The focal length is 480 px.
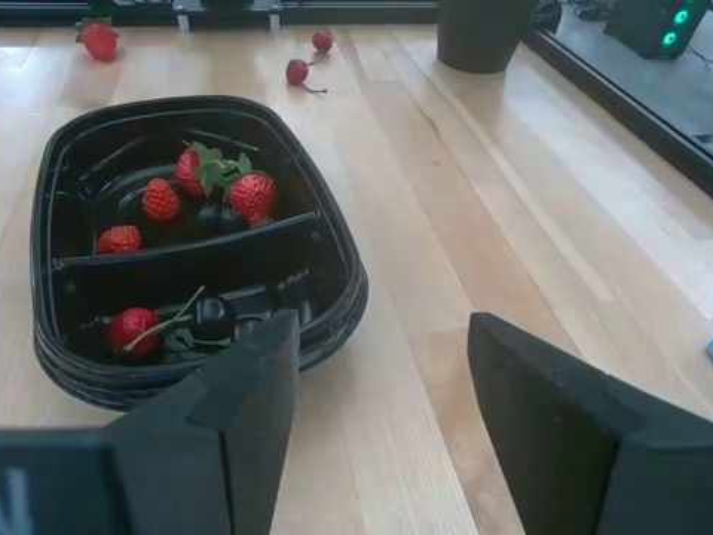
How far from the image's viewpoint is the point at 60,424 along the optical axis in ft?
0.70

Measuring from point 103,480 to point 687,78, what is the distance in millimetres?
3370

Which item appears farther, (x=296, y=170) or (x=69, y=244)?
(x=296, y=170)

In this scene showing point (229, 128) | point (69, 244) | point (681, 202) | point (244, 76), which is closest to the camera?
point (69, 244)

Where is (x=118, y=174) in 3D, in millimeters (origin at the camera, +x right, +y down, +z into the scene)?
(-167, -65, 333)

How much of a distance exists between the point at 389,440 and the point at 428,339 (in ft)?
0.22

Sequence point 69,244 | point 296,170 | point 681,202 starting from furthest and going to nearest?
point 681,202 → point 296,170 → point 69,244

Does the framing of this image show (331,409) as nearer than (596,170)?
Yes

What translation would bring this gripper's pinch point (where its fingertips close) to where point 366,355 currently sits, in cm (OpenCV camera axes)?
(-0.1, 2.8, 15.0)

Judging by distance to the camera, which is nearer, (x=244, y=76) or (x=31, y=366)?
(x=31, y=366)

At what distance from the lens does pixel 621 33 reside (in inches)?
115.94

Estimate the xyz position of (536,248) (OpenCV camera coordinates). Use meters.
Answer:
(0.123, -0.013, 0.336)

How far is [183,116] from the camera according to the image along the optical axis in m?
0.34

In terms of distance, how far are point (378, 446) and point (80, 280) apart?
0.17 m

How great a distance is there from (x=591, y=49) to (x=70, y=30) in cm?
308.6

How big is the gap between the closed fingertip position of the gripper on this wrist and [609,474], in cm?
5.4

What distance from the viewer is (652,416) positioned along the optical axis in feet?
0.23

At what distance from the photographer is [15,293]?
0.872 ft

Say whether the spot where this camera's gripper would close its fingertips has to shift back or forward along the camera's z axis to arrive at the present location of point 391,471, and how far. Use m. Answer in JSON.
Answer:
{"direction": "forward", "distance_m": 0.104}

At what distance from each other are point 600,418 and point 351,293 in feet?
0.52

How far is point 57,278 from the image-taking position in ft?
0.76

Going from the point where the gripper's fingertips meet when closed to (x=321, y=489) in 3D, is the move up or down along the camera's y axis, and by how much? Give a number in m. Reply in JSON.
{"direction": "down", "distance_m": 0.076}

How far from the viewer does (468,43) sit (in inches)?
20.39

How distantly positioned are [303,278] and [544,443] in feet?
0.70

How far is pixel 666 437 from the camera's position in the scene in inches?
2.47

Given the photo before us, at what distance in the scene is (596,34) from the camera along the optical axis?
3109mm

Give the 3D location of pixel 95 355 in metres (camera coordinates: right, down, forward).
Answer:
(-0.127, 0.043, 0.231)
